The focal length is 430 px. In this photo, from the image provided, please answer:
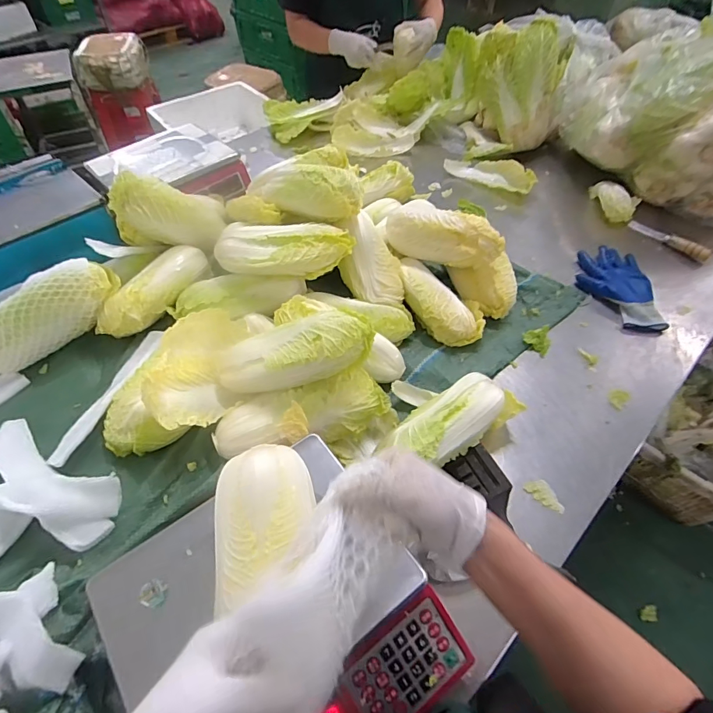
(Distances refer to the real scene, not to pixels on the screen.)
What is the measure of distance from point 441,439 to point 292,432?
0.205 m

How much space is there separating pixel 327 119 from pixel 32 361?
1.026m

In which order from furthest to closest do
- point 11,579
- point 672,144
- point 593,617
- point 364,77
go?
point 364,77 > point 672,144 > point 11,579 > point 593,617

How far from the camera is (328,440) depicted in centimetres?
62.5

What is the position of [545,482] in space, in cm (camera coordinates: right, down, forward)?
(27.4, 18.2, 61.6)

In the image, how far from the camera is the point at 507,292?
770 millimetres

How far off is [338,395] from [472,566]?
31.8cm

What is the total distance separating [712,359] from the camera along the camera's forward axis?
55.35 inches

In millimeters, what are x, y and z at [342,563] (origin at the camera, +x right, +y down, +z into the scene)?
(-10, 150, 308)

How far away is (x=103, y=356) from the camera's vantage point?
760mm

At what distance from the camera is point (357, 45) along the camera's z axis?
125.7 centimetres

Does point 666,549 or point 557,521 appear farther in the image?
point 666,549

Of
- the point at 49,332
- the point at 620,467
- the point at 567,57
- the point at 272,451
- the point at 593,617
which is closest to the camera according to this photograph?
the point at 593,617

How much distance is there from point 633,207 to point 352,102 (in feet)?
2.711

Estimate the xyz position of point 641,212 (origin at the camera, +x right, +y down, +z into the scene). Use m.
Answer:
(0.734, -0.370, 1.094)

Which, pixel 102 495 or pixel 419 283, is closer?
pixel 102 495

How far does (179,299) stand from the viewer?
2.552 ft

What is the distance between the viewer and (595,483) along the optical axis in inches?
24.33

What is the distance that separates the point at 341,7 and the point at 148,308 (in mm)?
1251

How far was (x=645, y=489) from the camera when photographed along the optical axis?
51.12 inches

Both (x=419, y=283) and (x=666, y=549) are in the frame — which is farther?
(x=666, y=549)

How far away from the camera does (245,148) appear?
121.0 centimetres

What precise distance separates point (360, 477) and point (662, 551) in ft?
4.634
